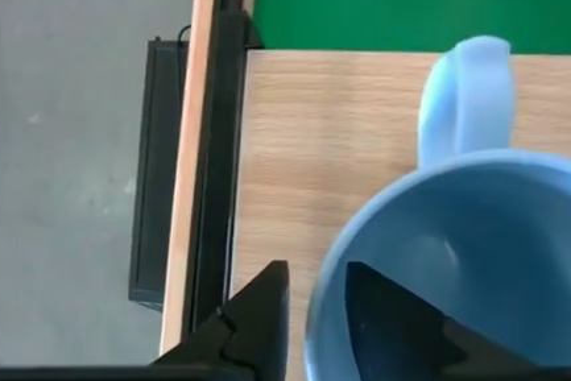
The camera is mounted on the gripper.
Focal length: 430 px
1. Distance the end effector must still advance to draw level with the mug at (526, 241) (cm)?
2.4
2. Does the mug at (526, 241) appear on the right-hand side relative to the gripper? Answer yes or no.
yes
